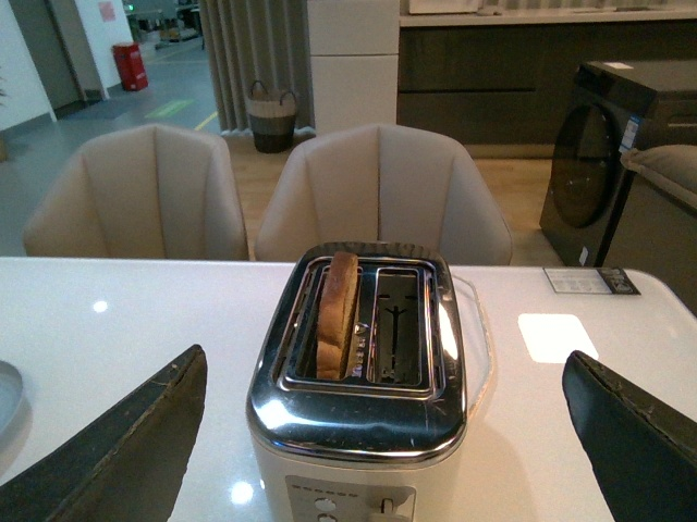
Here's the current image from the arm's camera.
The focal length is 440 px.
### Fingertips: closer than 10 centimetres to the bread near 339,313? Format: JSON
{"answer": false}

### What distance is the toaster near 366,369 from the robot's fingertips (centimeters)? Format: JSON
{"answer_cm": 20.8}

